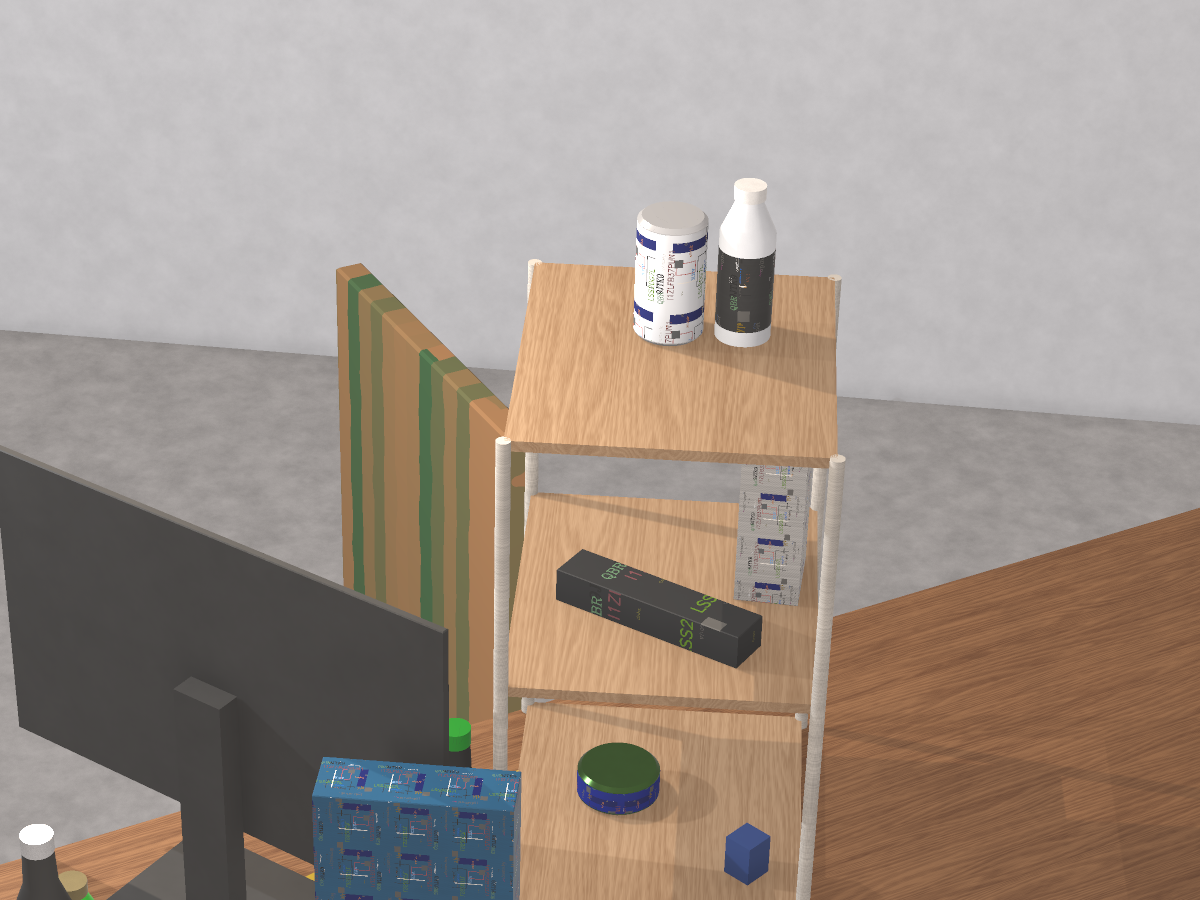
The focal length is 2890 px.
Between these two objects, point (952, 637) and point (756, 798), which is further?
point (952, 637)

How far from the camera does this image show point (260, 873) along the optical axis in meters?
2.85

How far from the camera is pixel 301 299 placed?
221.46 inches

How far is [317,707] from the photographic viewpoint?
2594mm

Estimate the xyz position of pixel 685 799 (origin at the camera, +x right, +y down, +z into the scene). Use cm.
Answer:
(8.8, 36.0, 297.3)

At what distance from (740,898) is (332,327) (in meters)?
2.96

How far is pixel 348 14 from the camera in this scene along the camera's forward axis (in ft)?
17.42

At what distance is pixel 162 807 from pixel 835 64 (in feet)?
6.07

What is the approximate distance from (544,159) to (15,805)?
1.66 meters

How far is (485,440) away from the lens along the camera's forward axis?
12.616 feet

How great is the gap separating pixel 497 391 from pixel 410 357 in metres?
1.57

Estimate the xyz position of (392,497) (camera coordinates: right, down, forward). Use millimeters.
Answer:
(-301, 69, 4198)

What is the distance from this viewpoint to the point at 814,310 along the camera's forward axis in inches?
109.02

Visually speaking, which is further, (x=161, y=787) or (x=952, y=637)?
(x=952, y=637)

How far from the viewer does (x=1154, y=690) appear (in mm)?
3183

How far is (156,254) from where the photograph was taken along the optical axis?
5.61 meters
